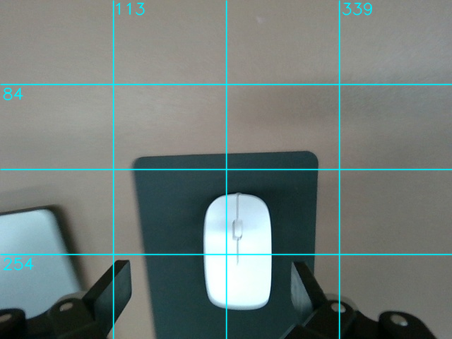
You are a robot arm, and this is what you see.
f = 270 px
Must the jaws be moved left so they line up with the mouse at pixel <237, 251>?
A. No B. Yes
A
